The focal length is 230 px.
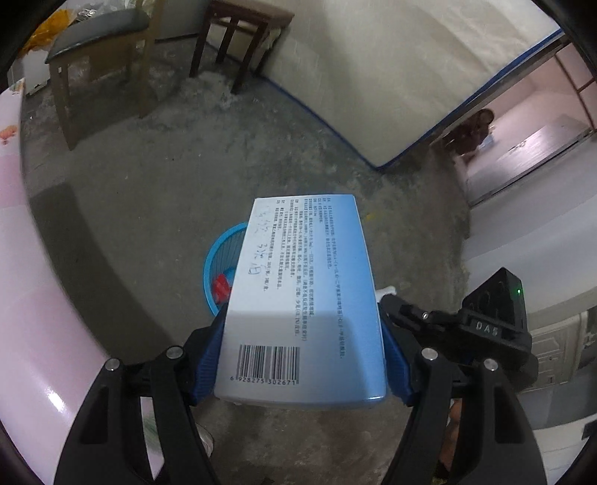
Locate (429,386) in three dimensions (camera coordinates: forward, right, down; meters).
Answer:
(0.055, 0.041, 0.043)

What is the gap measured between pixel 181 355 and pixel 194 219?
595 mm

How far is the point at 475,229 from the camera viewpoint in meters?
1.611

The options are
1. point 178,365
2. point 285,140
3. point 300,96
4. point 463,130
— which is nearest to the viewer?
point 178,365

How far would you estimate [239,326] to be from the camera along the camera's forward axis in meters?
0.097

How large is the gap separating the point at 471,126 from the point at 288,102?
2.522m

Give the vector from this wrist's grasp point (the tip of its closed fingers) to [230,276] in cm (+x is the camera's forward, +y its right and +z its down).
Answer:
(42.5, -17.2, 2.7)

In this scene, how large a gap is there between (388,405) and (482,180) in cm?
282.1

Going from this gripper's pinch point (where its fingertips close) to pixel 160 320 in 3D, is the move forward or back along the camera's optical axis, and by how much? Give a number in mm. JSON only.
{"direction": "forward", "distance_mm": 338}

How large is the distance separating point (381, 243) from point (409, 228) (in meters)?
0.274

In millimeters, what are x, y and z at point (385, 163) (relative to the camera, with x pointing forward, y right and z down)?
(1057, 449, -454)

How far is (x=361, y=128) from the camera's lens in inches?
38.32

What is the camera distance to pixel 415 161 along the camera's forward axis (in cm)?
147.3

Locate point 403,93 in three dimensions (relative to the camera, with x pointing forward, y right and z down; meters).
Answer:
(0.750, 0.462, -0.694)

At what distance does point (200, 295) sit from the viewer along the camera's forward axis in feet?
1.766

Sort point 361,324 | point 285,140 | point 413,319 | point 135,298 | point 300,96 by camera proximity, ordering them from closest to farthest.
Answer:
point 361,324, point 413,319, point 135,298, point 285,140, point 300,96

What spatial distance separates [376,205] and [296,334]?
3.318 ft

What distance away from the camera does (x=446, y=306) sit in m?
1.071

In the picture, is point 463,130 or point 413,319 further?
point 463,130

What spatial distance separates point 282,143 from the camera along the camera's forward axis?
0.857m

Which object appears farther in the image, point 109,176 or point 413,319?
point 109,176

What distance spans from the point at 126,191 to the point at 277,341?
0.683 m

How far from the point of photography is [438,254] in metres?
1.175

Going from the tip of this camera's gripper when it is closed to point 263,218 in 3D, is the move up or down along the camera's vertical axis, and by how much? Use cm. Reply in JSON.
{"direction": "up", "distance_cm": 5.5}

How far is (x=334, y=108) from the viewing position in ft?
3.134

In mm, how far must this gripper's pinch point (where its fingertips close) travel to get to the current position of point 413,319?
89
